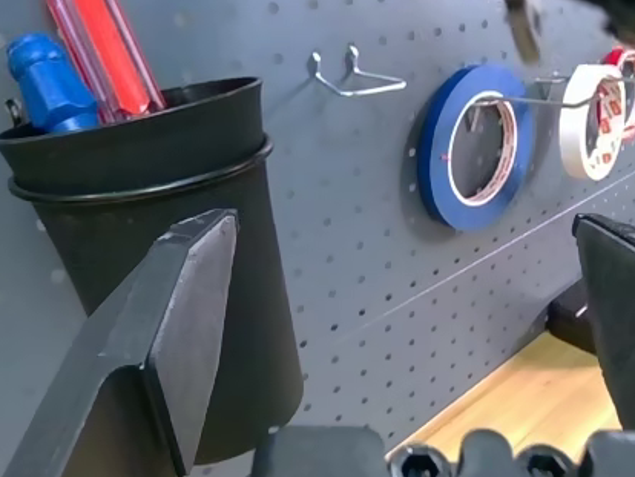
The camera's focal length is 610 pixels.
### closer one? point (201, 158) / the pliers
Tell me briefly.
The camera can't see the pliers from here.

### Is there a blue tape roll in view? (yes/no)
yes

